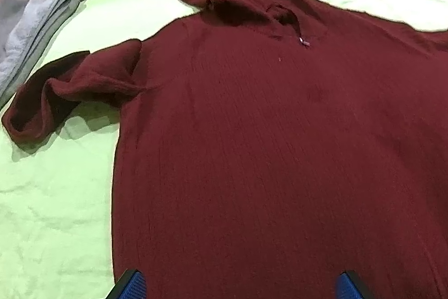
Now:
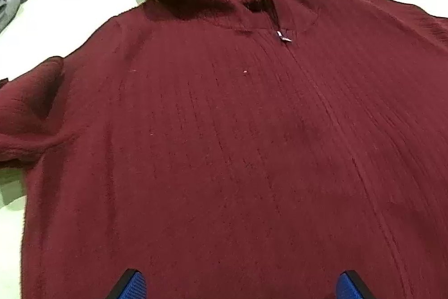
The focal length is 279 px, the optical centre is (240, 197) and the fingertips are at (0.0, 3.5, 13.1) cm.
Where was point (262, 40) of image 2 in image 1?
[289, 43]
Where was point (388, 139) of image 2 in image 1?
[385, 117]
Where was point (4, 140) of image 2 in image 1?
[108, 79]
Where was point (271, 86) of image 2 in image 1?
[297, 76]
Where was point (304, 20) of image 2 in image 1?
[319, 31]
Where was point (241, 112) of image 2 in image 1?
[277, 93]
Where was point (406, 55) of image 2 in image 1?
[392, 56]
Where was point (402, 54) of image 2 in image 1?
[389, 55]
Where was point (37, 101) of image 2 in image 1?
[127, 63]
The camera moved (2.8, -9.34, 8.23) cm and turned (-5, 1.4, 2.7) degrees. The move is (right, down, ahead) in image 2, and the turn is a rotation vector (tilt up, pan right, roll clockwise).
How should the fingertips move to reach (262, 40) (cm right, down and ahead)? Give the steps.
Match in image 1: (289, 43)
Lens distortion: too large to triangulate
Depth ≈ 23.7 cm
Right of the camera ≈ 2.1 cm
Down from the camera ≈ -15.0 cm
From the fingertips = (right, down, depth) − fingertips = (2.1, -15.0, 23.7) − (0.0, 3.5, 13.1) = (2.1, -18.5, 10.6) cm
Between the fingers? no
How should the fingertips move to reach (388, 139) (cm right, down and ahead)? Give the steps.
Match in image 1: (385, 117)
Lens distortion: too large to triangulate
Depth ≈ 18.3 cm
Right of the camera ≈ 11.0 cm
Down from the camera ≈ -4.3 cm
From the fingertips = (right, down, depth) − fingertips = (11.0, -4.3, 18.3) − (0.0, 3.5, 13.1) = (11.0, -7.8, 5.2) cm
Between the fingers? no
